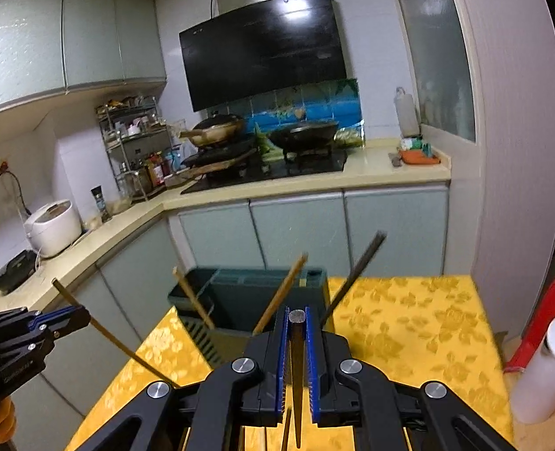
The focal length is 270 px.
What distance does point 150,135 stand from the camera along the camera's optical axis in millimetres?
1471

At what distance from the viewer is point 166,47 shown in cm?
137.4

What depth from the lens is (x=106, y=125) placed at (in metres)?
1.208

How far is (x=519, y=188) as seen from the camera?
19.52 inches

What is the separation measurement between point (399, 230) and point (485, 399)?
758mm

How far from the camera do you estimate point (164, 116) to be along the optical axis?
1.582 metres

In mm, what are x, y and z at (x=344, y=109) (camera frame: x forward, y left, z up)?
(1304, -340, 615)

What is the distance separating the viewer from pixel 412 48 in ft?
3.296

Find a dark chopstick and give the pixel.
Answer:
[297,377]

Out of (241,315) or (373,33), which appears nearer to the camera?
(241,315)

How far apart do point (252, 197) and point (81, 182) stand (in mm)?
910

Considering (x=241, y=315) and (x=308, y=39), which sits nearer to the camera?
(x=241, y=315)

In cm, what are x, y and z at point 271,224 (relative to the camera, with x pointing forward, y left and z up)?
(106.9, 2.2, 0.5)

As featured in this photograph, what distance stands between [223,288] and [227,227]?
80.1cm

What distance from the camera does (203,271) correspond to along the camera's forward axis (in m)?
0.400

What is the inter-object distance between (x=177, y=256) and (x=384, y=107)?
4.236 feet

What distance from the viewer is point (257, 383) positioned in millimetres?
69

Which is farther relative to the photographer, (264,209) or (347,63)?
(347,63)
